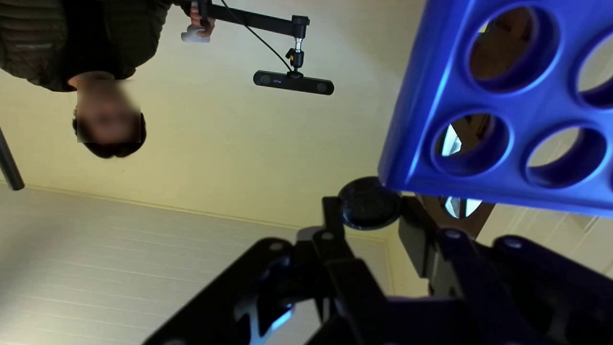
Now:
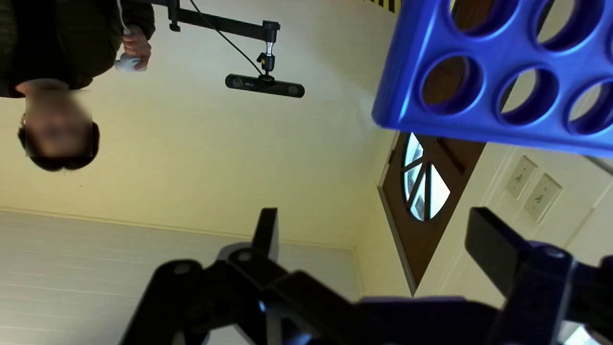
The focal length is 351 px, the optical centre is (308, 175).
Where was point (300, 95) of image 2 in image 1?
[329, 92]
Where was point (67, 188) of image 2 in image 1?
[110, 173]
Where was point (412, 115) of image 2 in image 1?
[422, 174]
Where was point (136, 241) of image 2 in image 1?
[172, 226]
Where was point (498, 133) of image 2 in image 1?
[527, 197]
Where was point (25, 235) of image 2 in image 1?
[73, 216]
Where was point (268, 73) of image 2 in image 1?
[297, 69]
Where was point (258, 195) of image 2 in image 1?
[290, 185]
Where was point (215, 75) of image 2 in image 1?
[248, 66]
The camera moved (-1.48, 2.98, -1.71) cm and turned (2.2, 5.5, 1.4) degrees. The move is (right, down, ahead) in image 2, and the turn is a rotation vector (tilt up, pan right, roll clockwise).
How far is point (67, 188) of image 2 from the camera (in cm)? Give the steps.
Same point in image 1: (110, 173)
Lens distortion: small
With the camera's turn undone = (110, 173) rotated by (-2.2, -5.5, -1.4) degrees = (63, 192)
Shift in x = 63 - 67 = -4 px, too small to triangulate
Depth ~ 214.2 cm
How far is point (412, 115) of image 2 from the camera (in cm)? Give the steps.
Same point in image 1: (422, 174)
Lens distortion: small
With the camera's turn undone = (422, 174) rotated by (-2.2, -5.5, -1.4) degrees = (386, 185)
Shift in y = 185 - 115 = 70 px
Pixels from centre = 185 - 175 = 10 px
Depth = (focal length * move down - pixels from centre * move ahead) / shift = (351 * 2.98 - 10 * (-1.71)) / 70 = (1045.98 - (-17.1)) / 70 = 1063.08 / 70 = 15.2 cm
